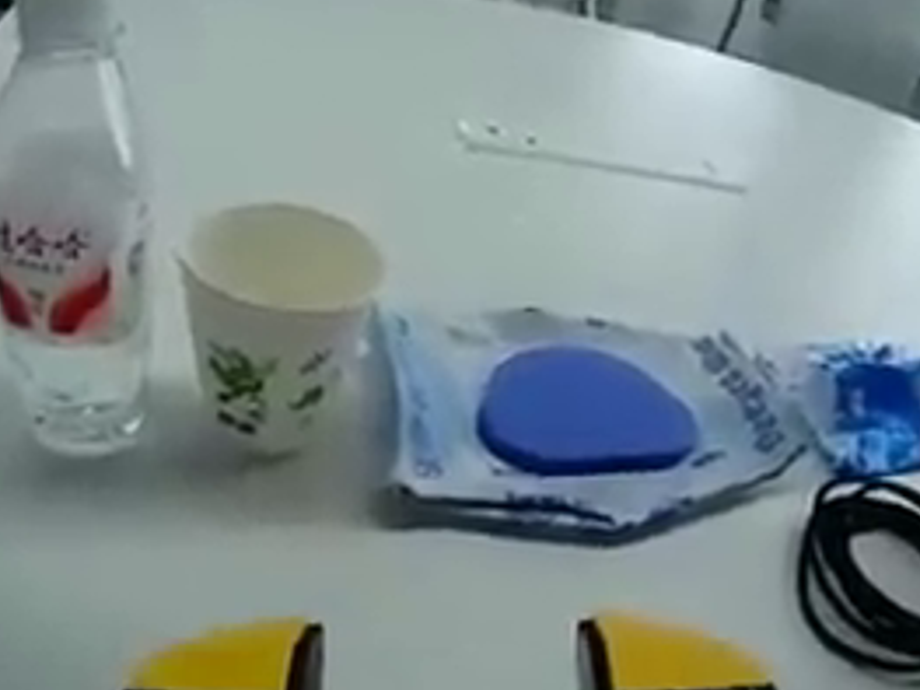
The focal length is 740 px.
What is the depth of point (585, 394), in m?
0.34
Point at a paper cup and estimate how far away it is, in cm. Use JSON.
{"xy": [281, 320], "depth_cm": 23.6}
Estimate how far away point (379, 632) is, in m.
0.23
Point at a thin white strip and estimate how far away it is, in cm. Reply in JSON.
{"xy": [599, 152], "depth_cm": 64.4}
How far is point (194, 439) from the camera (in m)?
0.28
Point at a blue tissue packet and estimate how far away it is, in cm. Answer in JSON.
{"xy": [876, 404], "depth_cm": 39.5}
